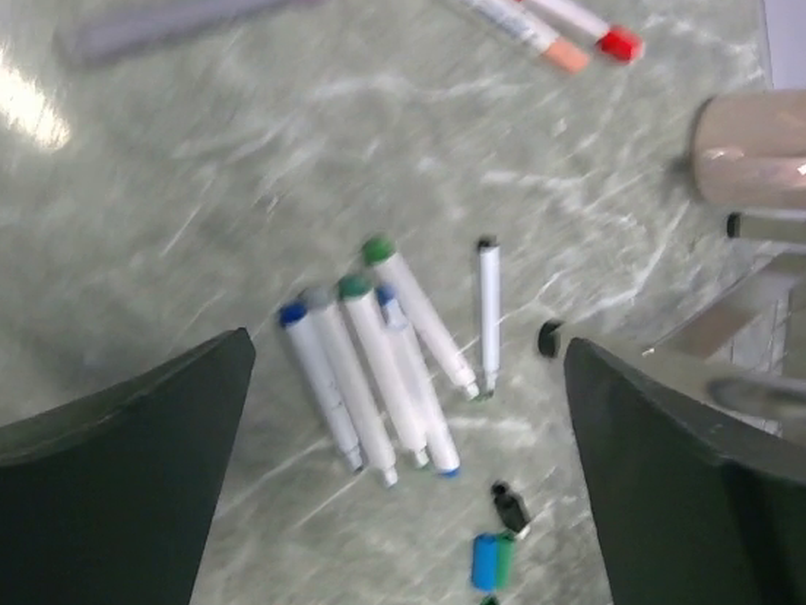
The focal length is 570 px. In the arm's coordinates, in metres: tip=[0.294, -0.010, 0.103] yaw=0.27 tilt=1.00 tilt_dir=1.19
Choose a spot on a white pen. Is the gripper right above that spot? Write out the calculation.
White pen: pixel (294, 319)
Going straight down, the gripper lands at: (248, 299)
Offset right in the image ≈ 0.018 m
Offset up in the image ≈ -0.010 m
Image right, in the arm's axes = (cos(yaw), sin(yaw)) = (cos(0.27), sin(0.27)) = (0.964, 0.267)
Image up, in the arm's axes = (-sin(yaw), cos(yaw)) = (-0.267, 0.964)
Move = offset right × image right + offset up × image up = 0.018 × (0.964, 0.267) + (-0.010) × (-0.267, 0.964) = (0.020, -0.005) m
Target = tip + move = (0.294, -0.010) + (0.020, -0.005) = (0.314, -0.015) m
Length of the move = √(0.020² + (-0.005)²) = 0.021 m
Lined up (within 0.02 m)? 0.021 ≥ 0.02, so no
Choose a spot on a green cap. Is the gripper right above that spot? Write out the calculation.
Green cap: pixel (378, 247)
Going straight down, the gripper lands at: (248, 299)
Offset right in the image ≈ 0.054 m
Offset up in the image ≈ 0.016 m
Image right, in the arm's axes = (cos(yaw), sin(yaw)) = (cos(0.27), sin(0.27)) = (0.964, 0.267)
Image up, in the arm's axes = (-sin(yaw), cos(yaw)) = (-0.267, 0.964)
Move = offset right × image right + offset up × image up = 0.054 × (0.964, 0.267) + 0.016 × (-0.267, 0.964) = (0.048, 0.030) m
Target = tip + move = (0.294, -0.010) + (0.048, 0.030) = (0.342, 0.020) m
Length of the move = √(0.048² + 0.030²) = 0.057 m
Lined up (within 0.02 m)? 0.057 ≥ 0.02, so no
